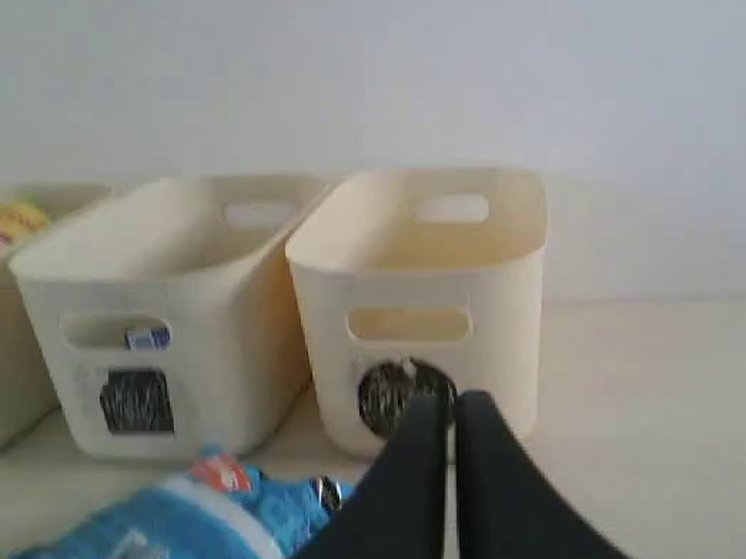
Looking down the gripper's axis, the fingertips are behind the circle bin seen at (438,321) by 0.350 metres.
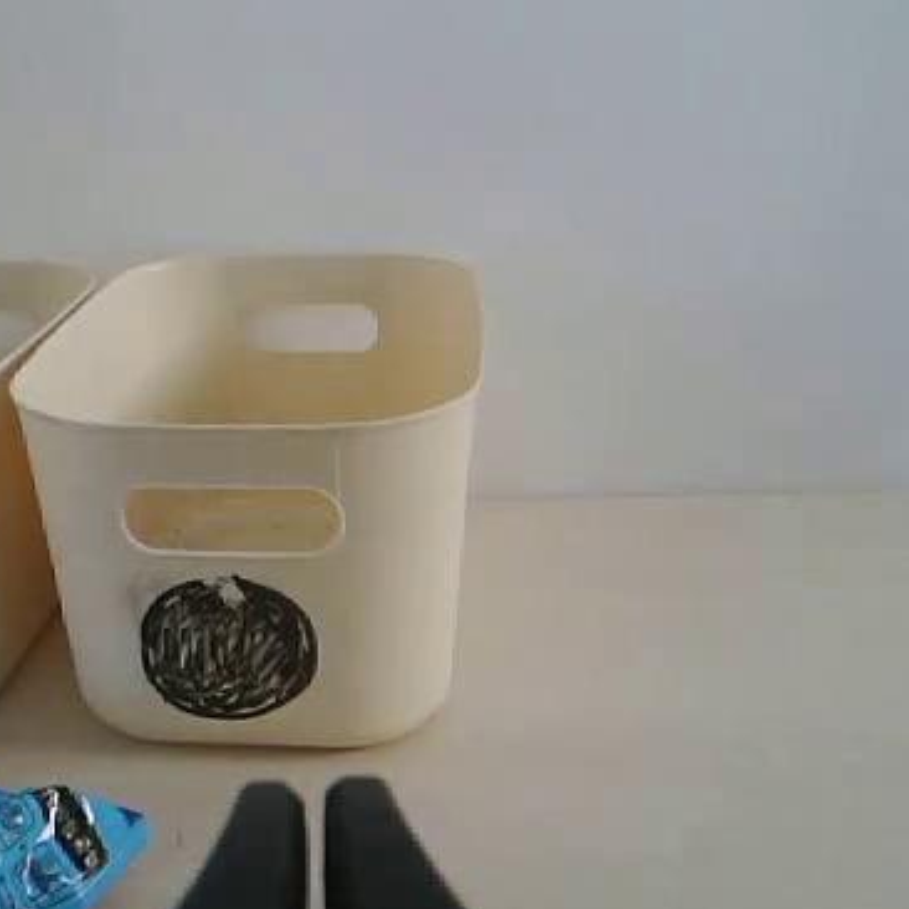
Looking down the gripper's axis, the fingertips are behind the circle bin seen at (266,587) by 0.310 metres.
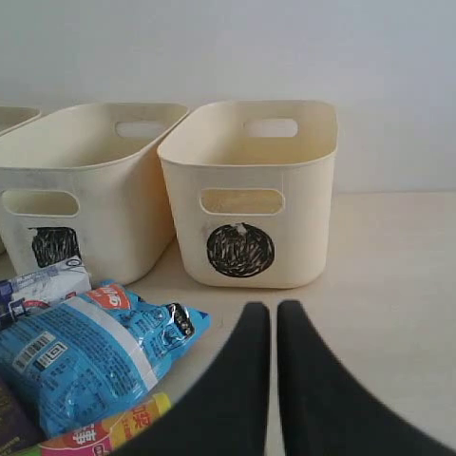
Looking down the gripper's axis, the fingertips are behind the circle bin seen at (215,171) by 0.301 metres.
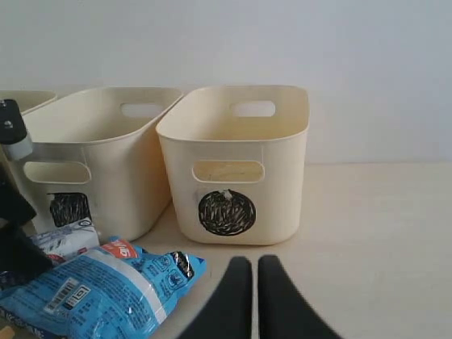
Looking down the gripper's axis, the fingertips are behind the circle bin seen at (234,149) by 0.297 metres.
